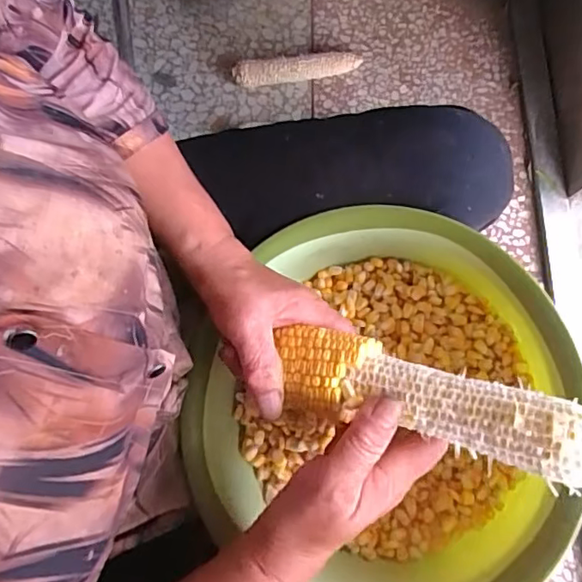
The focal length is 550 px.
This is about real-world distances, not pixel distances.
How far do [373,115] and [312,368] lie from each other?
21.2cm

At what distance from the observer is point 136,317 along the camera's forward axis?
0.991 feet

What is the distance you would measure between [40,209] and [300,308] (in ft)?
0.60

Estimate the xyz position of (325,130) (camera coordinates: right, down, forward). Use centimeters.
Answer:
(2.9, -13.3, 42.8)

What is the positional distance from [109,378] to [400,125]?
0.27m

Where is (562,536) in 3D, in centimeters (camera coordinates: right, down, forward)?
(15.4, 13.4, 33.5)

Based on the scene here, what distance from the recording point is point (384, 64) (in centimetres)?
88.3

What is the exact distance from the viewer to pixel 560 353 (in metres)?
0.36

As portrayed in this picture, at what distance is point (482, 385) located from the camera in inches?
12.85

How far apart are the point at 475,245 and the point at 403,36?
2.149ft

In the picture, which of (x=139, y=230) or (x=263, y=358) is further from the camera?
(x=263, y=358)

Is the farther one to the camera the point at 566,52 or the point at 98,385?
the point at 566,52

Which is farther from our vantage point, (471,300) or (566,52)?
(566,52)

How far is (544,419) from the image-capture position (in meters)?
0.30

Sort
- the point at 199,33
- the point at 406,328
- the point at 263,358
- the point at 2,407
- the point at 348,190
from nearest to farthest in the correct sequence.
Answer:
1. the point at 2,407
2. the point at 263,358
3. the point at 348,190
4. the point at 406,328
5. the point at 199,33

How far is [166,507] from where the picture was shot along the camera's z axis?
404mm

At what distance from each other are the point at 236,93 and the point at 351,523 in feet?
2.44

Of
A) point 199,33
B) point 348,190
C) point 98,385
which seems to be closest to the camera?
point 98,385

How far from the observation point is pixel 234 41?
89.8 cm

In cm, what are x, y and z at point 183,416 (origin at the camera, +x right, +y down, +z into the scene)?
(-7.7, 8.6, 42.2)

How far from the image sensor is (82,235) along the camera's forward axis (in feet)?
0.87

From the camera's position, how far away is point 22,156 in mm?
238

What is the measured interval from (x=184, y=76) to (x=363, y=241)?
0.61 meters
